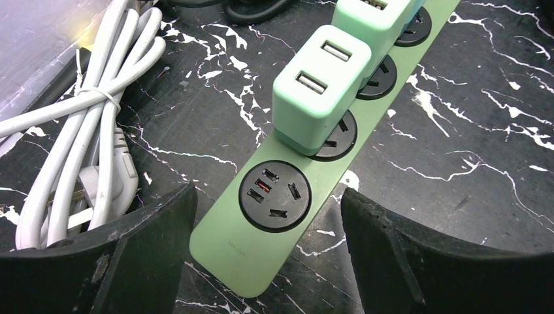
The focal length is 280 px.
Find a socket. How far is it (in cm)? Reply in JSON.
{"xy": [274, 191], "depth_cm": 14.2}
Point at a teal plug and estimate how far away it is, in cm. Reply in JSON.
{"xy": [316, 84], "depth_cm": 10.8}
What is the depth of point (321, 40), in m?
0.113
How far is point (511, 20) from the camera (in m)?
0.210
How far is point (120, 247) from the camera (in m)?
0.078
